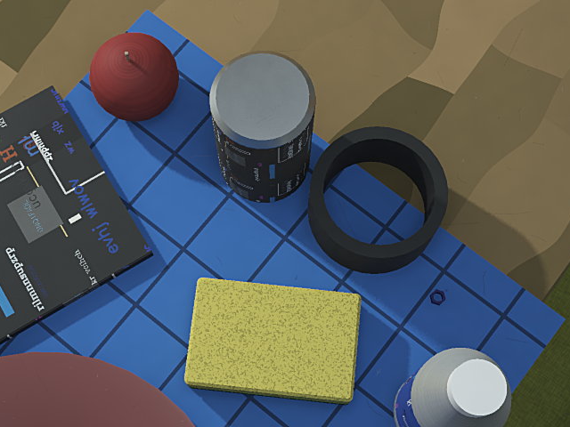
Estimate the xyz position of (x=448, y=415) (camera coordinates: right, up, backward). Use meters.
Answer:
(0.091, -0.113, -0.547)

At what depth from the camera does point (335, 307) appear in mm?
665

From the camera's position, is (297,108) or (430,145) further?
(430,145)

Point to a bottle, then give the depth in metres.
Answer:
(454, 392), 0.524 metres

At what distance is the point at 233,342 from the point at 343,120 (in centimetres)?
19.1

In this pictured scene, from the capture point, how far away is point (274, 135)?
0.597 metres

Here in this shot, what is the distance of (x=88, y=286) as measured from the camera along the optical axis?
0.684 metres

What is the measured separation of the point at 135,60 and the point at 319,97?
5.65 inches

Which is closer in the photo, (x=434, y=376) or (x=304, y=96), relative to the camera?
(x=434, y=376)

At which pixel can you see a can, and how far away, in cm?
(263, 124), 59.9 cm

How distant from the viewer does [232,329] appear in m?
0.660

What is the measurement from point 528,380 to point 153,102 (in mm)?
879

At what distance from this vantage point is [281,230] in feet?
2.320

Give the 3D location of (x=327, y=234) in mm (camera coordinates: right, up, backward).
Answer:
(28, -14, -657)

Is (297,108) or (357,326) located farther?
(357,326)

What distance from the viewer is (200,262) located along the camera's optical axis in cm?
70.0

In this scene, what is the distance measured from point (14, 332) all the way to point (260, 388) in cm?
17.6

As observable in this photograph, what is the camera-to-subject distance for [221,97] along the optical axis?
0.604 meters

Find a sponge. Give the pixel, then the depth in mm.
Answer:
[273,341], 658 mm

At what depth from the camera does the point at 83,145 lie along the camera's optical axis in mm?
714
